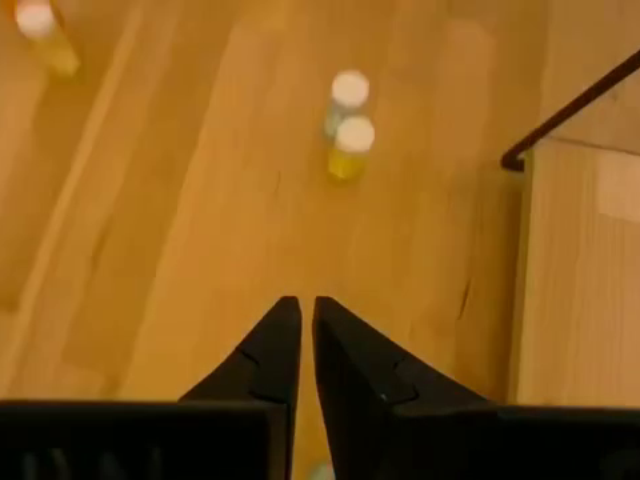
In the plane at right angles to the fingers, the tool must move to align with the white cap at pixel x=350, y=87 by 4.9 cm right and 5.6 cm up.
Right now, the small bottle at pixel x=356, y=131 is 22.2 cm from the gripper tips.
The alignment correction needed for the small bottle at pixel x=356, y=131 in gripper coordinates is 5.2 cm right and 2.6 cm up.
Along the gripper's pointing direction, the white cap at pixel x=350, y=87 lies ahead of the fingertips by 23.4 cm.
